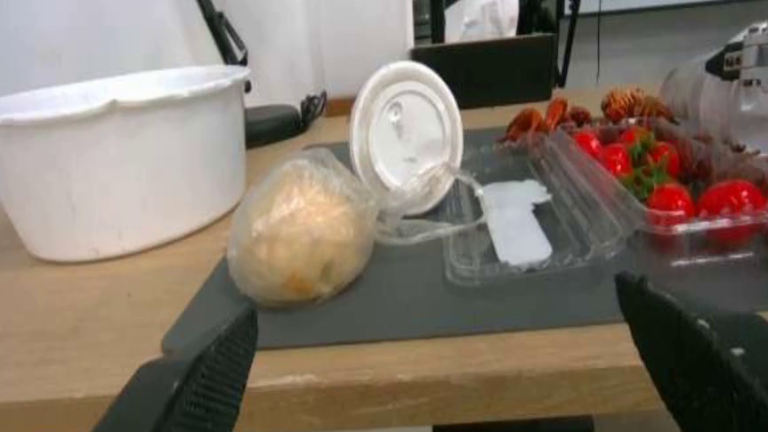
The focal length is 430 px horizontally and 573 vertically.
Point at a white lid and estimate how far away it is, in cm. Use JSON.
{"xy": [405, 117], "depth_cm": 33.0}
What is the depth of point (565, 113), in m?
0.459
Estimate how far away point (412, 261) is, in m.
0.288
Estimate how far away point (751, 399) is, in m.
0.073
